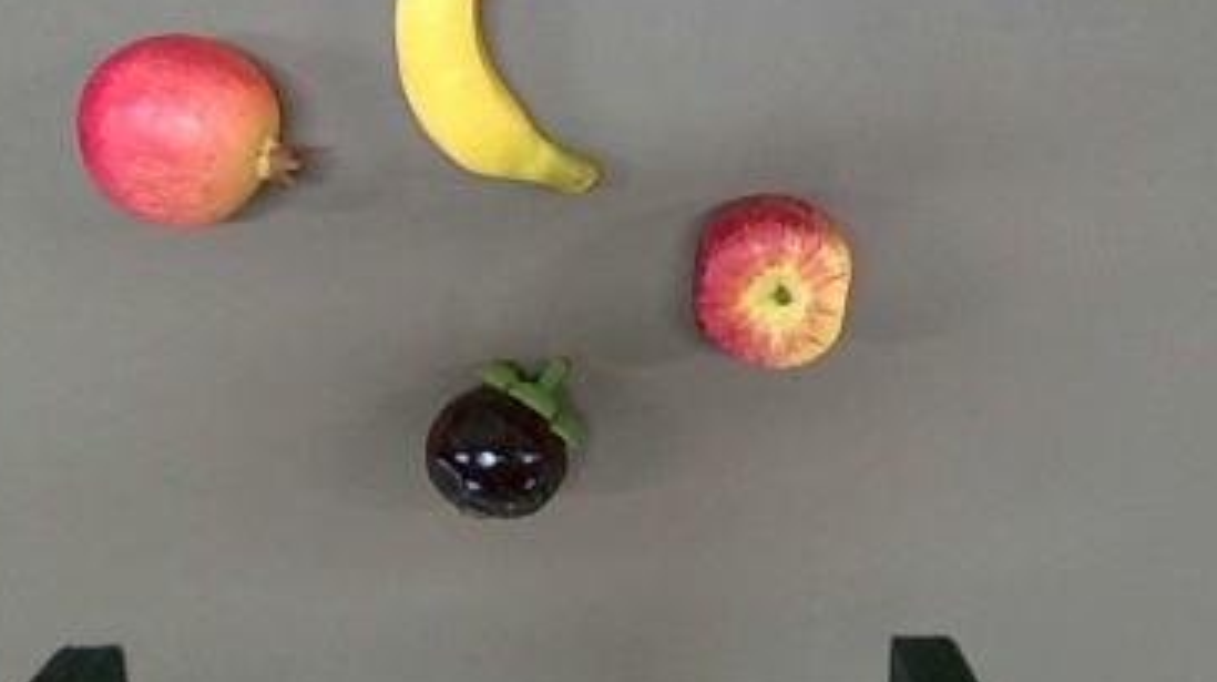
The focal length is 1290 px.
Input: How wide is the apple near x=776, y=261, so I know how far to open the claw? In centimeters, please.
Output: about 6.0 centimetres
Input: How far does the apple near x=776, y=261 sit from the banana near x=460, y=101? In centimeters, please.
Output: about 14.2 centimetres
